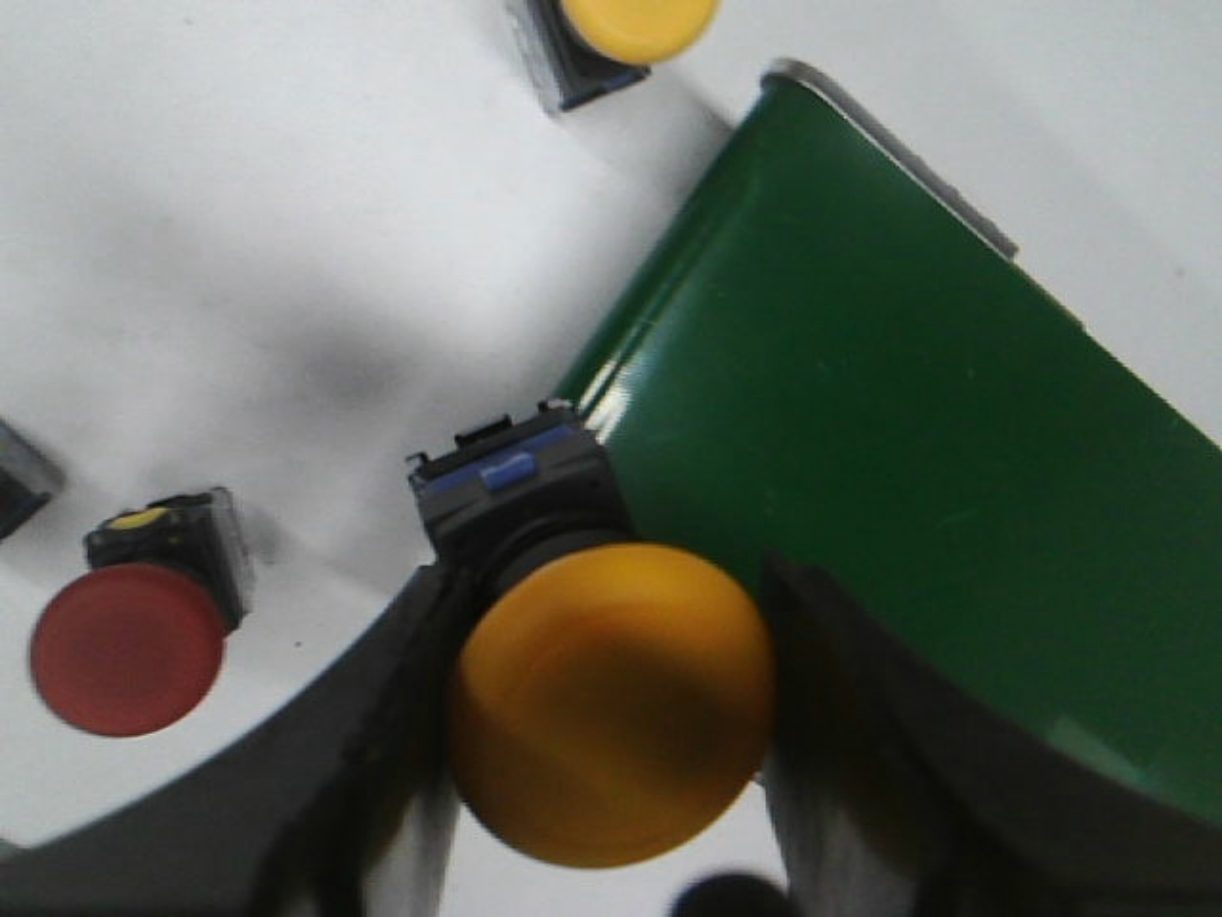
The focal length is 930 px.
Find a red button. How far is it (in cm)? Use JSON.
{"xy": [128, 644], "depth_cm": 20.4}
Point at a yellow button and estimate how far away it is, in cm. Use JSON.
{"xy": [613, 696], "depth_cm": 10.4}
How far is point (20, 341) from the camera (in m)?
0.26
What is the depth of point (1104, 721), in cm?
28.3
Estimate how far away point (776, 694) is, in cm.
11.6
